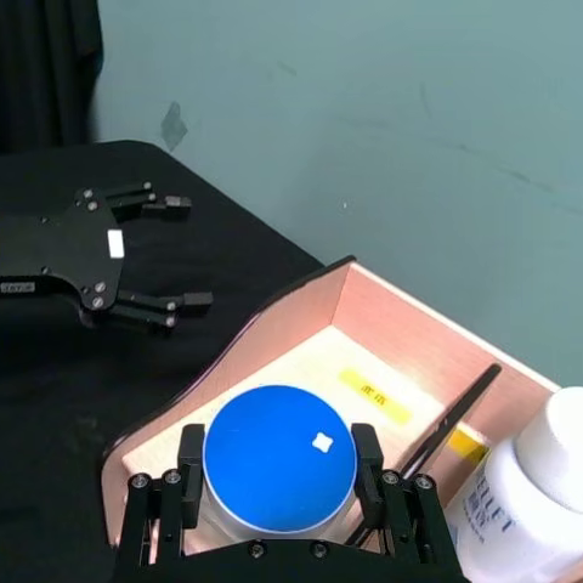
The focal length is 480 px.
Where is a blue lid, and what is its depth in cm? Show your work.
Position in the image: (278, 454)
Opposite edges: (204, 459), (355, 459)
Size in pixels = 355 − 204 = 151 px
True size ≈ 4.8 cm
Depth = focal length × true size ÷ size in pixels = 480 × 4.8 ÷ 151 = 15.3 cm
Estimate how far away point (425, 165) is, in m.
0.433
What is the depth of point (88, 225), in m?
0.292
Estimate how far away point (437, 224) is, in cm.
44.1
